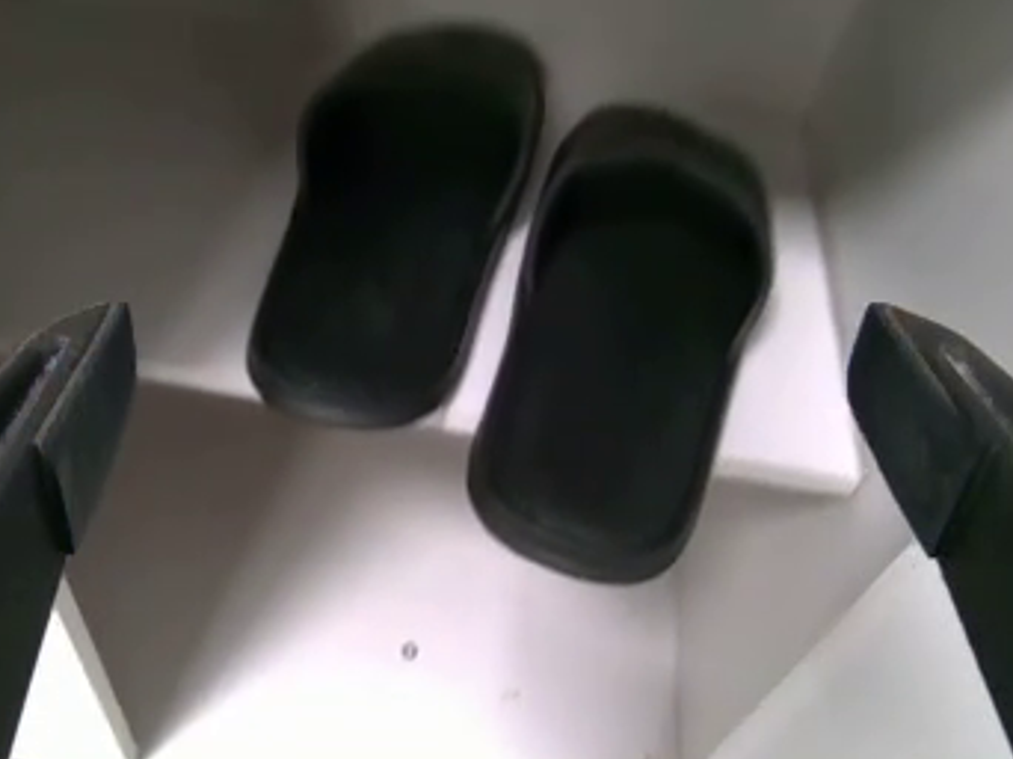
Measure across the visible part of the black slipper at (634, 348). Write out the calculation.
Physical size ≈ 7.5 cm
Edges: (518, 312), (733, 380)
Size in the image = sqrt((733 - 518)^2 + (380 - 312)^2) = 225 px
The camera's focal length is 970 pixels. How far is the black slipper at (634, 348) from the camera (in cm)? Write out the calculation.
Distance = focal length * physical size / size in the image = 970 * 7.5 / 225 = 32.3 cm
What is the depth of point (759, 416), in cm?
33.6
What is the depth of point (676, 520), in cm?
29.5
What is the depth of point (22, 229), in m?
0.366
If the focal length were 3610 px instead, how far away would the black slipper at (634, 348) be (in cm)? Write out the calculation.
Distance = focal length * physical size / size in the image = 3610 * 7.5 / 225 = 120.3 cm
